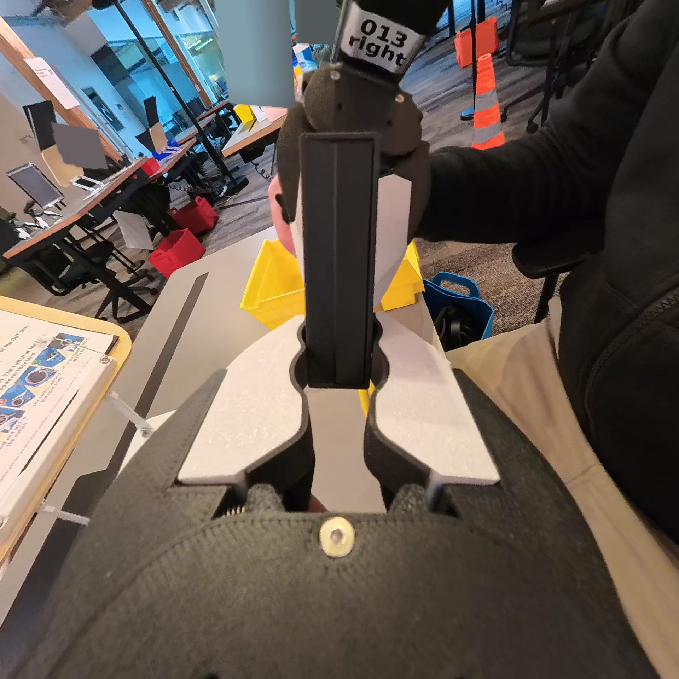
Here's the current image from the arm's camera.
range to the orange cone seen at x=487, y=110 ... 120.1cm.
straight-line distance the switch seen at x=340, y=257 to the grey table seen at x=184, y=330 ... 73.9cm.
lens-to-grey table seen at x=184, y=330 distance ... 72.0cm.
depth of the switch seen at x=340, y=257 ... 9.4cm.
